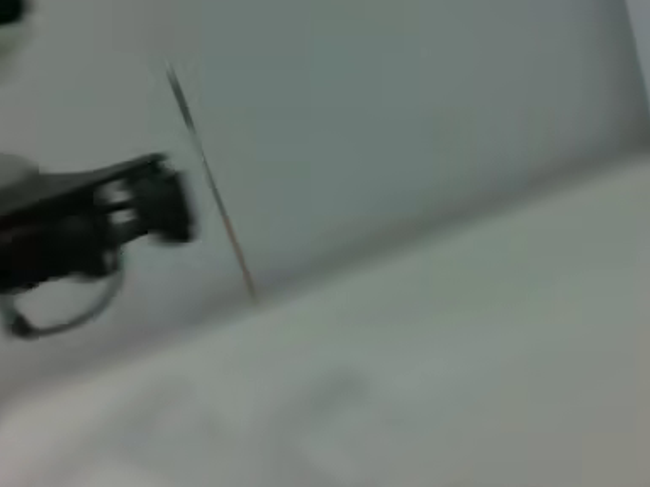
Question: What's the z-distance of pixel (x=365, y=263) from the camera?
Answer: About 87.6 centimetres

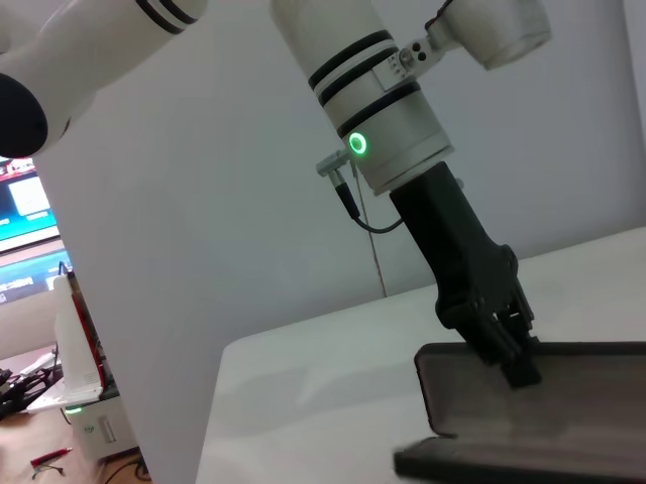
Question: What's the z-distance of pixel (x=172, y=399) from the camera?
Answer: About 82.7 centimetres

